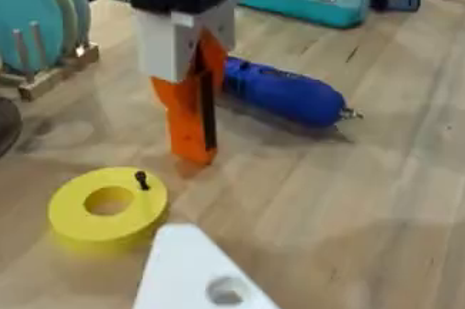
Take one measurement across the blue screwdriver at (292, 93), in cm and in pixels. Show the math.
True size ≈ 4.6 cm
Opposite edges: (284, 117), (299, 74)
Apparent size = √((299 − 284)² + (117 − 74)²) = 46 px
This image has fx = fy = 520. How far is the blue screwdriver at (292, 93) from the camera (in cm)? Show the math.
Depth = focal length × true size / apparent size = 520 × 4.6 / 46 = 52.0 cm
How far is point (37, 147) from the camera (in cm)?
48.3
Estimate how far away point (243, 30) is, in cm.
73.4
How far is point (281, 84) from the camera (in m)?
0.523
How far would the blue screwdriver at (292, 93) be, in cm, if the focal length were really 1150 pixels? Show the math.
Depth = focal length × true size / apparent size = 1150 × 4.6 / 46 = 115.0 cm
